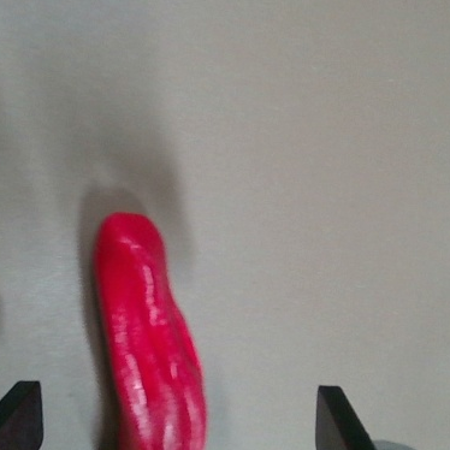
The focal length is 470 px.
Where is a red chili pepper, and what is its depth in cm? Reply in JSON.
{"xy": [153, 356], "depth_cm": 17.4}
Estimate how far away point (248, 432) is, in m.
0.244
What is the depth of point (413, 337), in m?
0.281
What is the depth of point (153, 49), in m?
0.164
